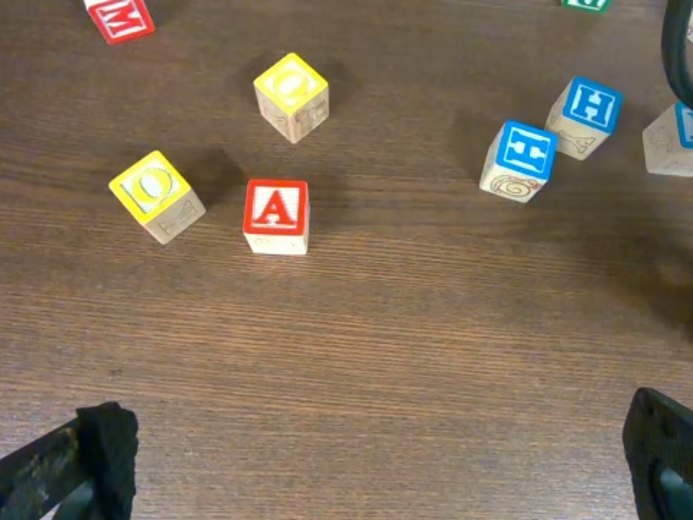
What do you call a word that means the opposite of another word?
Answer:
An antonym
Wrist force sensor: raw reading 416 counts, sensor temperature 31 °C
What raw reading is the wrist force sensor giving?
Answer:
The wrist force sensor's raw reading is 416 counts.
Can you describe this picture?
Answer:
Several wooden toy blocks with coloured faces are scattered on a brown wood-grain surface, with dark gripper fingers at the lower corners.
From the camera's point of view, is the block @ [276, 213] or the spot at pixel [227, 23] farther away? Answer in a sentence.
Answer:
My answer is the spot at pixel [227, 23].
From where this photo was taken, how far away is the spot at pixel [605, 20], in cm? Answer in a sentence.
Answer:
The camera is 31.8 centimeters from the spot at pixel [605, 20].
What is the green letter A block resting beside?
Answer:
The A is red, not green; yellow-topped blocks are near it.
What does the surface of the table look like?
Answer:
It is brown with fine, streaky wood grain running across it.
